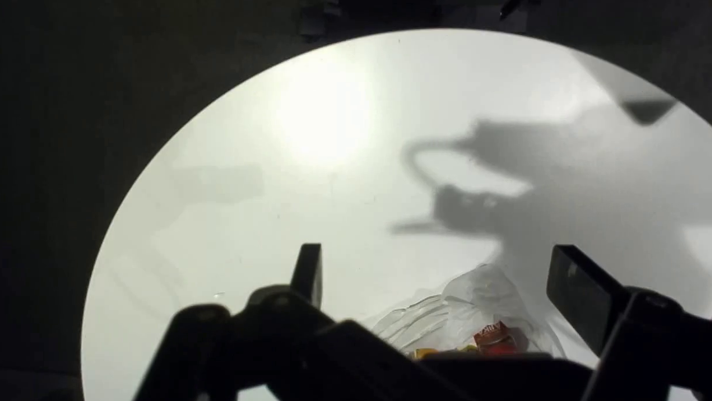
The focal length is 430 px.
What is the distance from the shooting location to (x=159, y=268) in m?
0.589

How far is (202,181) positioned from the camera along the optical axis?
562mm

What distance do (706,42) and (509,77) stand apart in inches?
42.59

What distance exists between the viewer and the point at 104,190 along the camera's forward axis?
1403 millimetres

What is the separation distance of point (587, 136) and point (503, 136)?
0.097m

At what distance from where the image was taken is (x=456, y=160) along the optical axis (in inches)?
20.64

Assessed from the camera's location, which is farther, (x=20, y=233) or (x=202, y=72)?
(x=20, y=233)

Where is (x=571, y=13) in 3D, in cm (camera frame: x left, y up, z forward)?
(-60.7, 52.6, 120.0)

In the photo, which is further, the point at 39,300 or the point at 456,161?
the point at 39,300

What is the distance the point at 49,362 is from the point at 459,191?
1.738 m

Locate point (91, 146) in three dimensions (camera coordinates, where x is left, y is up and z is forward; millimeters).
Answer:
(855, 174, 1379)

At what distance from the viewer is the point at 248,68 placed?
4.191 ft

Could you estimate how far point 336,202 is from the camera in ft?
1.800

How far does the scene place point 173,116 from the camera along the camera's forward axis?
1.328 metres

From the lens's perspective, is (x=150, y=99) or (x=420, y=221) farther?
(x=150, y=99)

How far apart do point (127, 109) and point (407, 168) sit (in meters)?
1.151

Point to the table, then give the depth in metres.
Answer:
[332, 215], 0.552 metres

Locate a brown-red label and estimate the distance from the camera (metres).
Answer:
(490, 336), 0.484 metres

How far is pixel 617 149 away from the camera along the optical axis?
19.80 inches
